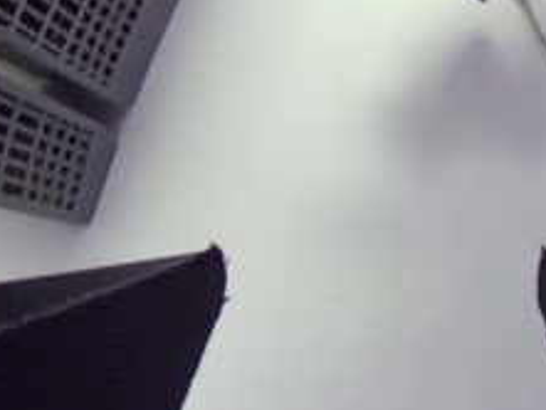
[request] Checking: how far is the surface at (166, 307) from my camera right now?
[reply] 9.1 cm.
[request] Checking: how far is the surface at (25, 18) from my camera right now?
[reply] 19.8 cm.
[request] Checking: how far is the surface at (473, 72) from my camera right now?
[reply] 20.9 cm.
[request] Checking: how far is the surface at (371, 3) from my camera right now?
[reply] 23.0 cm.
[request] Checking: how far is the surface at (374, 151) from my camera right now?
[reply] 22.0 cm.
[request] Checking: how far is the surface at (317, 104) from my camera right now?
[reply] 23.2 cm.
